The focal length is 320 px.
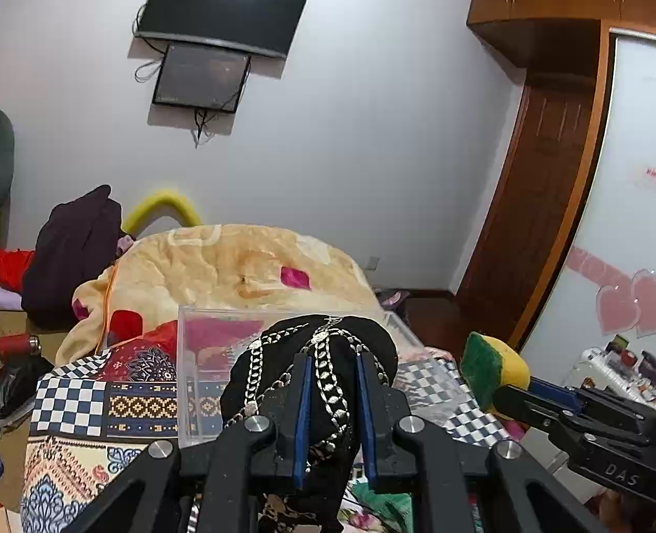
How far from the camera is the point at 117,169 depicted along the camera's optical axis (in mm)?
1215

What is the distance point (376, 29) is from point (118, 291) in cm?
173.3

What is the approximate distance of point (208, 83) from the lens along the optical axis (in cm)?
117.0

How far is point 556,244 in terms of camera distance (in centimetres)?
114.4

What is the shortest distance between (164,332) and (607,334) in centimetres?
147.6

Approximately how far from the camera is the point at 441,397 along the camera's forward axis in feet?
0.953

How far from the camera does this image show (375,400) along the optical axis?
0.087m

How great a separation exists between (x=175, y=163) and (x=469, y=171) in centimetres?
191.0

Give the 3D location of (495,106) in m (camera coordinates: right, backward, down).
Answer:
(1.234, -1.917, -1.212)

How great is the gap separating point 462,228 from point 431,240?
1.051ft

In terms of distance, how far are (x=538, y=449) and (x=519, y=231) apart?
1.620 meters

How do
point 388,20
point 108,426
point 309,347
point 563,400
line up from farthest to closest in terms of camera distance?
point 388,20
point 108,426
point 563,400
point 309,347

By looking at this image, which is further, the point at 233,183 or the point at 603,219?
the point at 233,183

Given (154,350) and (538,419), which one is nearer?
(538,419)

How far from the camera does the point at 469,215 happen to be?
226.9 cm

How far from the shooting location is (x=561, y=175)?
1.619m

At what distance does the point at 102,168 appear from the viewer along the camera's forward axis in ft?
3.860

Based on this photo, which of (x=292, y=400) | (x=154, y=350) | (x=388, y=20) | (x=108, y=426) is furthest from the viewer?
(x=388, y=20)

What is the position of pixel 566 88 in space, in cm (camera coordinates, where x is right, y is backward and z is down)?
(165.8, -149.8, -128.9)

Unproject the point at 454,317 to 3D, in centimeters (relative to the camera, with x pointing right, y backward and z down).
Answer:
(96.2, -226.1, 38.3)

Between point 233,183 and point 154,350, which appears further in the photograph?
point 233,183

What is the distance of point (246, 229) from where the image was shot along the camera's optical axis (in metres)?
0.874

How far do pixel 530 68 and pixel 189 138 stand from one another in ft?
7.871
